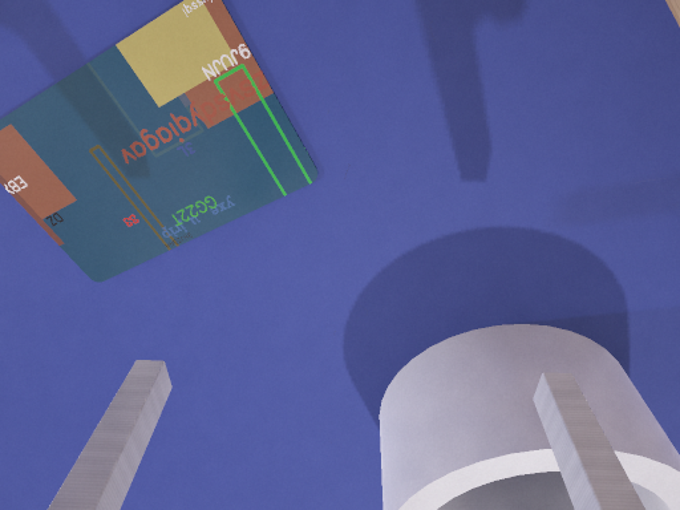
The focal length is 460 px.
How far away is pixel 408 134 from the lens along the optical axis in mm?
125

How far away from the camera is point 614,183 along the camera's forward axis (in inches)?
5.12

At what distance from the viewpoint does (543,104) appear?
120 millimetres

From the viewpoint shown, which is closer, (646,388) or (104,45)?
(104,45)

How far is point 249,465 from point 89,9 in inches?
7.10

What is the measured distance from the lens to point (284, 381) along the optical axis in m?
0.177

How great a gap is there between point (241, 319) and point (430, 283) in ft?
0.218

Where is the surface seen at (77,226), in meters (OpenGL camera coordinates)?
(-0.081, 0.009, -0.143)

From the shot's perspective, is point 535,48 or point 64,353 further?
point 64,353

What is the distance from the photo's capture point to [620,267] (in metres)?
0.144

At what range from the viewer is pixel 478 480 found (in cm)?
12.5

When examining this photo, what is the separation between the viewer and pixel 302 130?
0.412ft

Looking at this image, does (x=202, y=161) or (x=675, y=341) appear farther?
(x=675, y=341)

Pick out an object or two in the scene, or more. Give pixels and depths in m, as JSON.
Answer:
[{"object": "card", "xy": [153, 142], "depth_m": 0.128}]

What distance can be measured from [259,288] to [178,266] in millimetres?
27

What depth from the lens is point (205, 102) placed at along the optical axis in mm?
122

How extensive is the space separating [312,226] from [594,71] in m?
0.085

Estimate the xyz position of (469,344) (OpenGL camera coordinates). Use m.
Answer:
(0.043, -0.030, -0.155)
